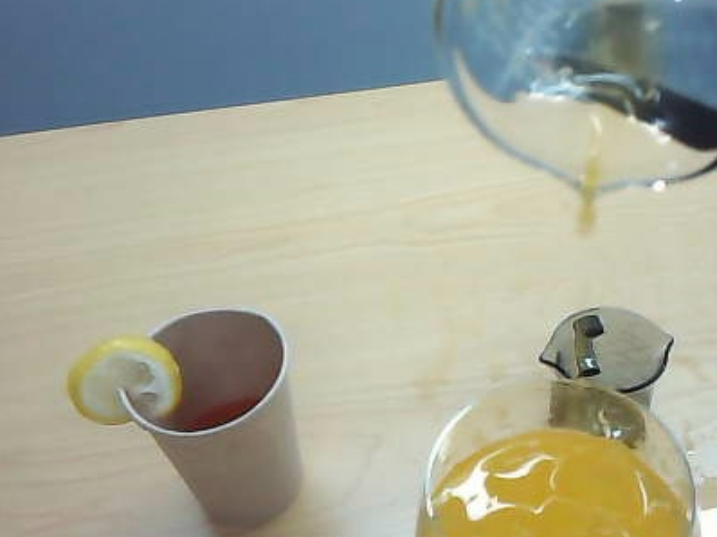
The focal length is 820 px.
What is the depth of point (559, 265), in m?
0.549
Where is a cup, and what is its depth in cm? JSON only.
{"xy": [227, 436], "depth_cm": 35.1}
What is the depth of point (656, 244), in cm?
56.1
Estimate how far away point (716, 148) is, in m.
0.145
